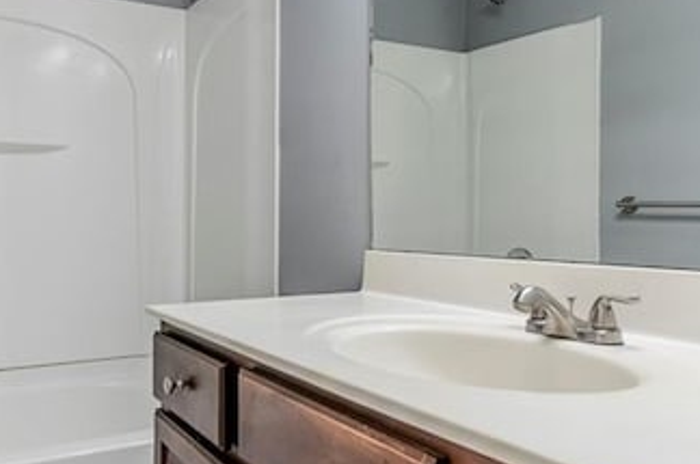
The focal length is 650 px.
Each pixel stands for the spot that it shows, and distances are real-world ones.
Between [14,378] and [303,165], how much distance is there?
1.36 m

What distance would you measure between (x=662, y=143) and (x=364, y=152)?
0.71 metres

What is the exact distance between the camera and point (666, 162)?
1.04 metres

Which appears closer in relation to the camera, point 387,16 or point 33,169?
point 387,16

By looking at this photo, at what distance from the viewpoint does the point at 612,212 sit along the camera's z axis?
111 cm

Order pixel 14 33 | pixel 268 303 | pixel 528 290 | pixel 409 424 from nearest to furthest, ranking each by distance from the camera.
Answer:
pixel 409 424, pixel 528 290, pixel 268 303, pixel 14 33

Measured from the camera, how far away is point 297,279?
1.84 meters

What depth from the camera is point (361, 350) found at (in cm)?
104

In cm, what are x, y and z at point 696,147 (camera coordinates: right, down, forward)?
(50, -12, 100)

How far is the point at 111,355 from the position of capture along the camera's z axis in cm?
246

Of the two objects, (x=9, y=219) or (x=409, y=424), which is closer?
(x=409, y=424)

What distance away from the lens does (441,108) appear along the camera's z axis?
1475mm

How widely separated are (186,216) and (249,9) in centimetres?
91

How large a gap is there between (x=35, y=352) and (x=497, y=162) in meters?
1.84

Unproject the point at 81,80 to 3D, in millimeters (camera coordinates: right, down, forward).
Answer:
(-1034, -579, 2401)

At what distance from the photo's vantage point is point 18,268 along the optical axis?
7.49 ft

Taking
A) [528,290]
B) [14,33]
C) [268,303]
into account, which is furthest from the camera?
[14,33]

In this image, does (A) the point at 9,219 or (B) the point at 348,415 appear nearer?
(B) the point at 348,415

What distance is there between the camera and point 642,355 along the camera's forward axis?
0.88 m

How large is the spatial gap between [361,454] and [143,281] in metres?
2.05

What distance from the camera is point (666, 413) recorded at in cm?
60

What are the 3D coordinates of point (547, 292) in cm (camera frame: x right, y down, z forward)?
(31, 10, 106)

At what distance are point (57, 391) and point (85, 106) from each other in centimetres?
107
